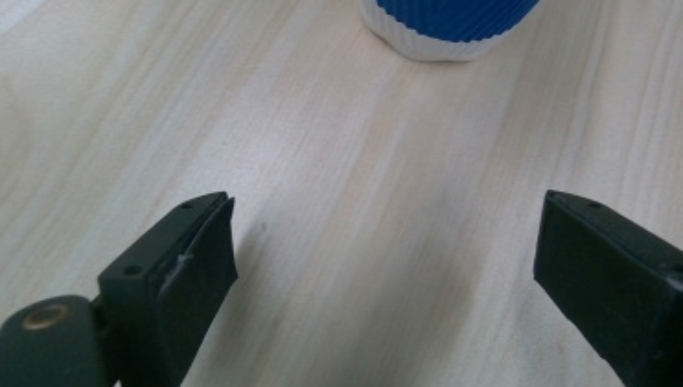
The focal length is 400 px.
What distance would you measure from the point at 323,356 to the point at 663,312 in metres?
0.077

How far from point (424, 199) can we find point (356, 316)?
4.0 cm

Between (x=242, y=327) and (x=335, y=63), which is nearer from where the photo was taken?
(x=242, y=327)

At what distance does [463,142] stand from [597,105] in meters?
0.054

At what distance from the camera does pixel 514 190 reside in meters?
0.127

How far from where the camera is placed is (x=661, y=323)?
61 millimetres

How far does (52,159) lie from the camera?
117 mm

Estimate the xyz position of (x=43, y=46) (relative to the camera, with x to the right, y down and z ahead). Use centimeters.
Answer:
(-9.5, -4.7, 12.7)

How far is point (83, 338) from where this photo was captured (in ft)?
0.182

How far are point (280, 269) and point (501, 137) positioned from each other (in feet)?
0.274

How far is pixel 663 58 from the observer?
149 millimetres

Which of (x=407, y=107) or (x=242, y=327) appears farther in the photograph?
(x=407, y=107)

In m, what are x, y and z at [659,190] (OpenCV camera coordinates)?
(0.107, -0.001, 0.131)

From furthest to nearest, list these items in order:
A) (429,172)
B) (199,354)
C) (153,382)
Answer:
(429,172)
(199,354)
(153,382)

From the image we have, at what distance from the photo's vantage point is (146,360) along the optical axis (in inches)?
2.56

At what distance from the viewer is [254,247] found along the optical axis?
0.115 m

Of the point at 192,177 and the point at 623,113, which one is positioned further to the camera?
the point at 623,113

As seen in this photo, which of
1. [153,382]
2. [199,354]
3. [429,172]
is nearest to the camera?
[153,382]

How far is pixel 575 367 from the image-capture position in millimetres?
113

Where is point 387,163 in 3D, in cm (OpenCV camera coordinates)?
(1.5, -1.0, 12.6)

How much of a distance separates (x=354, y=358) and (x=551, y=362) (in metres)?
0.056

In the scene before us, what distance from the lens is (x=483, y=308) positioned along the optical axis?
0.378 feet

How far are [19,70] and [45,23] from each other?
19 mm
